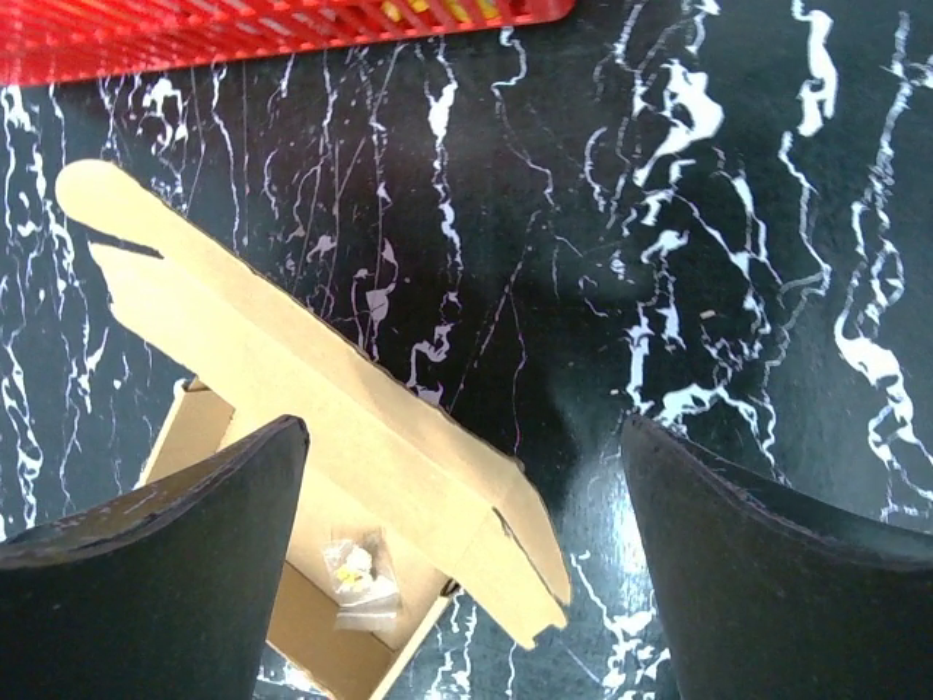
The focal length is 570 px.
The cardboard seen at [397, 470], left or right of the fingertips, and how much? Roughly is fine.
Approximately 3 cm left.

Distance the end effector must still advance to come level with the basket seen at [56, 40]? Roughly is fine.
Around 23 cm forward.

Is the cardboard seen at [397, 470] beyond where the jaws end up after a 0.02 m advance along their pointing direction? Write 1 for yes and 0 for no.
1

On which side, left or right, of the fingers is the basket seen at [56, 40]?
Pretty sure it's left.

